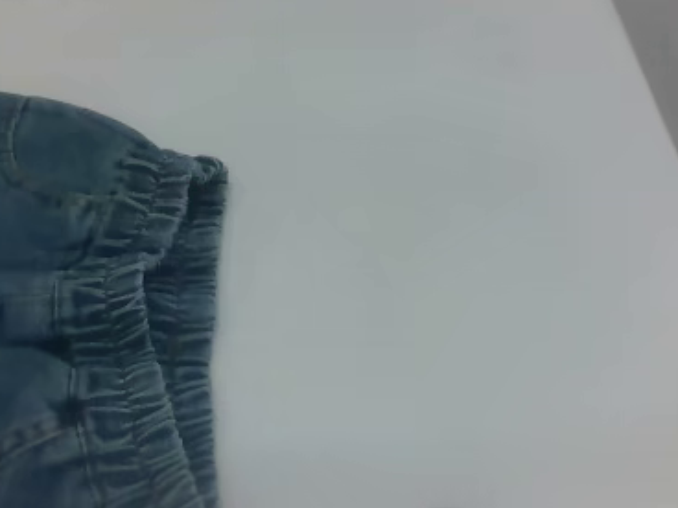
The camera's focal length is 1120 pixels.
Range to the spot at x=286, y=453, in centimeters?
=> 49.5 centimeters.
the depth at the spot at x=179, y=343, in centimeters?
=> 53.1 centimeters.
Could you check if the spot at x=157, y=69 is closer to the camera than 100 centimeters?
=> Yes.
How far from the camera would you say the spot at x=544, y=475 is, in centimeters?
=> 48.9 centimeters.
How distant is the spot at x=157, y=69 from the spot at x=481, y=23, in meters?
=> 0.201 meters.
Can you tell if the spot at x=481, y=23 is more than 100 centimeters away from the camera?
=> No.
